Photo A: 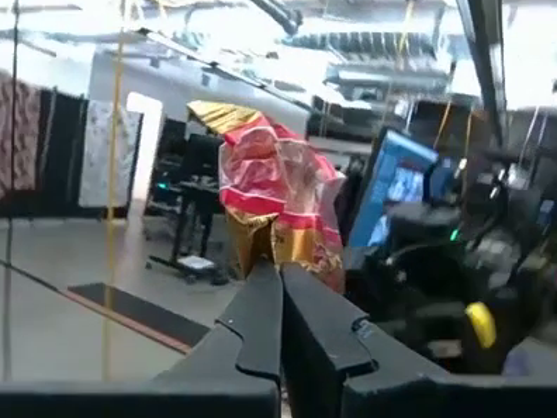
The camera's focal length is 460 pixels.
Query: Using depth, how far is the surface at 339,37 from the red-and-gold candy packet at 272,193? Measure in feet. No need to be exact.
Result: Approx. 16ft
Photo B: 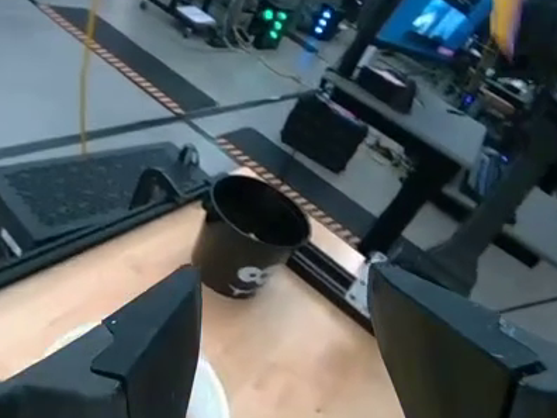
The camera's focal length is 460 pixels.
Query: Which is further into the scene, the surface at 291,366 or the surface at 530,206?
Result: The surface at 530,206
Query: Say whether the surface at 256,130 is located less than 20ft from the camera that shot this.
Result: Yes
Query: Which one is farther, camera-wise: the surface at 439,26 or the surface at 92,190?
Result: The surface at 439,26
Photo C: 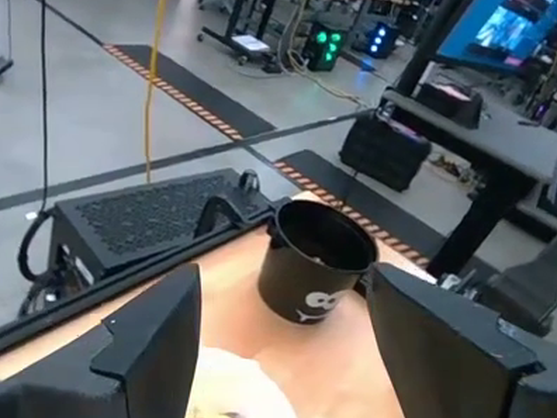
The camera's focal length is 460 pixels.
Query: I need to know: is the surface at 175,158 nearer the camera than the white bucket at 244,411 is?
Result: No
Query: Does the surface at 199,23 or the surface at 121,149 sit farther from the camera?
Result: The surface at 199,23
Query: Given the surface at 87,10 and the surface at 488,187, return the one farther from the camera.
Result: The surface at 87,10
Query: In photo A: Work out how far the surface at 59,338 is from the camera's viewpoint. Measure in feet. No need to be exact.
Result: Approx. 10ft
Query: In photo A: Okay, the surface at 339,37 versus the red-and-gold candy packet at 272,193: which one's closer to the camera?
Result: The red-and-gold candy packet at 272,193
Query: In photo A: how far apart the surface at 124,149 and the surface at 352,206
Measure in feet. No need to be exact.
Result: Approx. 16ft
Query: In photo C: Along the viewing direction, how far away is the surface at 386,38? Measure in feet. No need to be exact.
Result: Approx. 16ft
